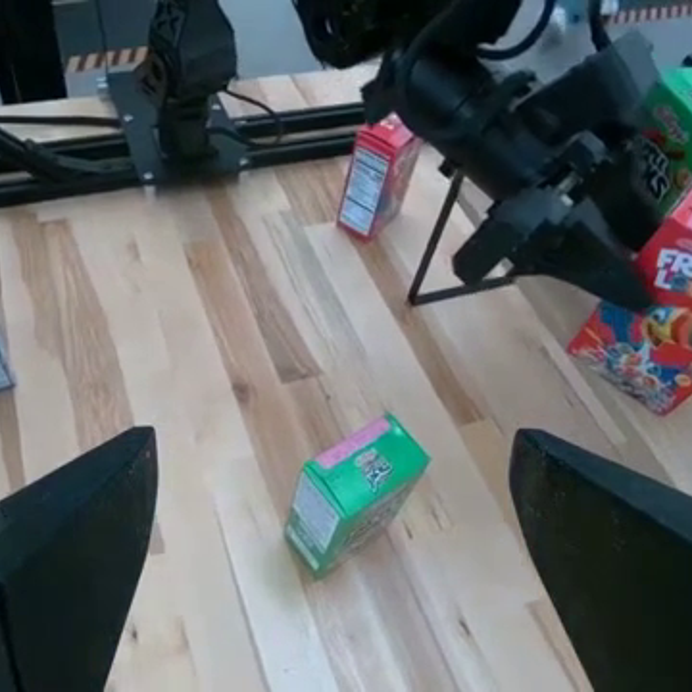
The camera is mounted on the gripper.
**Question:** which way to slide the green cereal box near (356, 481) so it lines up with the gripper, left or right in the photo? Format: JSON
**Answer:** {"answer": "left"}

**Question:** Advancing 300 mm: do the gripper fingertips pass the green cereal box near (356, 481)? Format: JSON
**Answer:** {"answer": true}

